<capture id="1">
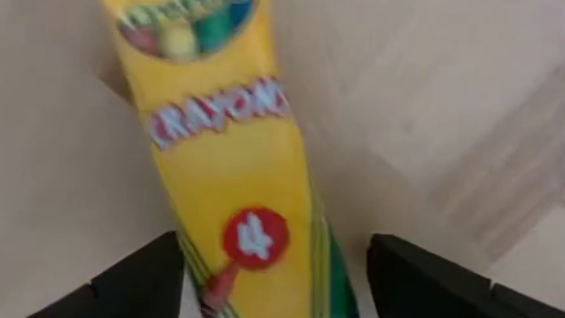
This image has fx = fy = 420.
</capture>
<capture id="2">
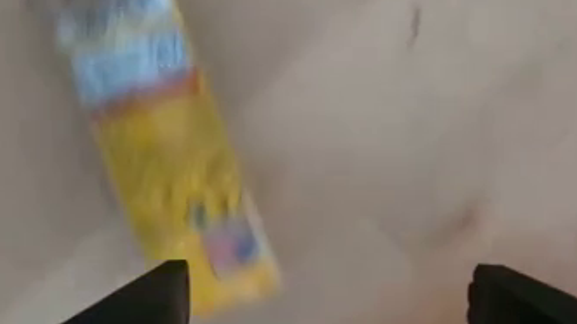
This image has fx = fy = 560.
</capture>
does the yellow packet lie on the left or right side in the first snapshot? Left.
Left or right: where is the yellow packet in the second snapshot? Left.
